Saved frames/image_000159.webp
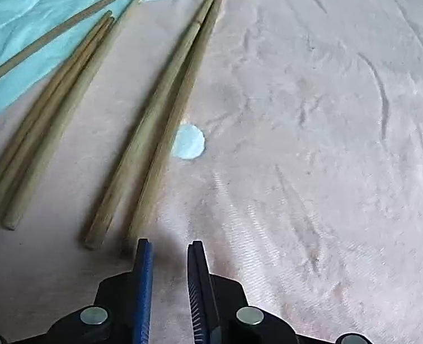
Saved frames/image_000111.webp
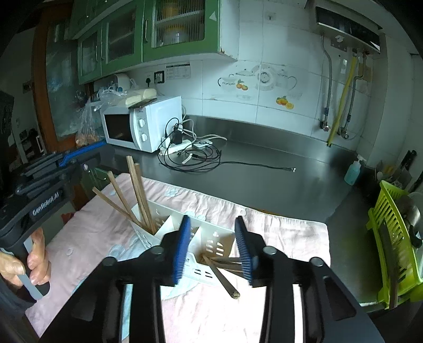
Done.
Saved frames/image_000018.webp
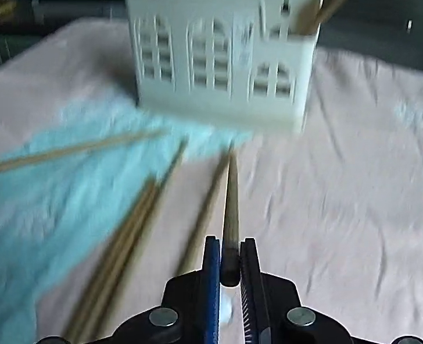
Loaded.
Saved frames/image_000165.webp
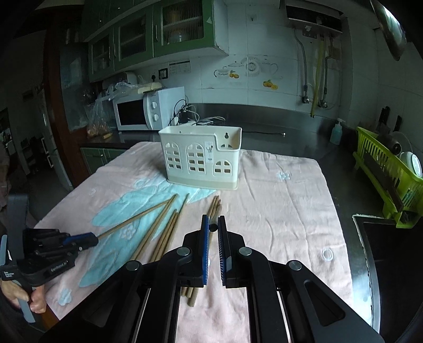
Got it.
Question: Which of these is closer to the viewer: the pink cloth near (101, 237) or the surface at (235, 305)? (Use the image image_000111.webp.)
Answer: It looks like the surface at (235, 305) is nearer.

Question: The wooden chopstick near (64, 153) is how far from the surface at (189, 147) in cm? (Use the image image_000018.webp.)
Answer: Best guess: 13.4 cm.

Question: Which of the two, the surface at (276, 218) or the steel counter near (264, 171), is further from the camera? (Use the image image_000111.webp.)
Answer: Probably the steel counter near (264, 171).

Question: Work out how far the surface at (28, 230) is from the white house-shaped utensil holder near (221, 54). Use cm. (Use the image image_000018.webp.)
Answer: It comes to 24.0 cm.

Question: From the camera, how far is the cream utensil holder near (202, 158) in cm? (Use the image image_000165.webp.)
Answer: I'd estimate 37.2 cm.

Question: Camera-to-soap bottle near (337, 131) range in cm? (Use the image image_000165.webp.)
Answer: 70.9 cm.

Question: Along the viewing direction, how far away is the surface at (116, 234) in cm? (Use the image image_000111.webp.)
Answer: I'd estimate 38.2 cm.

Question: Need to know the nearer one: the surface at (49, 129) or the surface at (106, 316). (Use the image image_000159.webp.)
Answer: The surface at (106, 316).

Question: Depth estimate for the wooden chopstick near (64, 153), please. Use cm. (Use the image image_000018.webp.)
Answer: Looks like 35.5 cm.

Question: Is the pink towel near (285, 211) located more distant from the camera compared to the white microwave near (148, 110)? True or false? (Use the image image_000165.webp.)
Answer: False.

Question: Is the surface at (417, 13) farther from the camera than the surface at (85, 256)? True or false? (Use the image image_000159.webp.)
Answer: True.

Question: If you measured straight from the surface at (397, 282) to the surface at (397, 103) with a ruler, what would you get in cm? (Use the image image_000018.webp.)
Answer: About 27.4 cm, straight-line.

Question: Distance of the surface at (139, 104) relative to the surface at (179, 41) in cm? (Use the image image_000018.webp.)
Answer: Approximately 10.5 cm.

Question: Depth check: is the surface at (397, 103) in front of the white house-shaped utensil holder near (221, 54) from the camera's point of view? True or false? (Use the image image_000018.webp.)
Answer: False.

